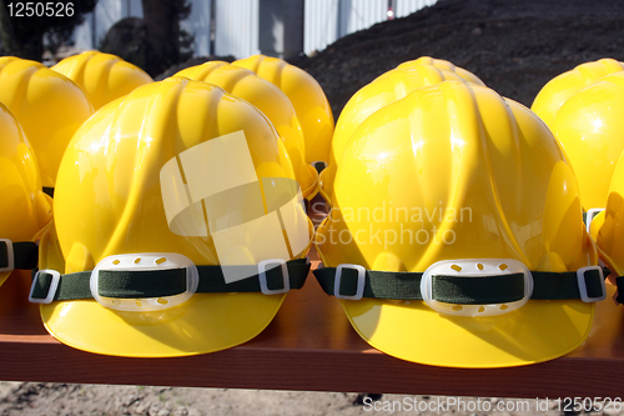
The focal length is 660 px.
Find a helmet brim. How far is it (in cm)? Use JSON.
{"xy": [471, 334], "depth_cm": 53.0}
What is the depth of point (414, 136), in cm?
56.2
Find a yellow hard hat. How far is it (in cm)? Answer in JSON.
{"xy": [459, 234], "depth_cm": 53.8}
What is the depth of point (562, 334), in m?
0.53
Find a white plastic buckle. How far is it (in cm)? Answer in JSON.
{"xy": [476, 271], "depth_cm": 52.9}
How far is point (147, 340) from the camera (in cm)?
53.5
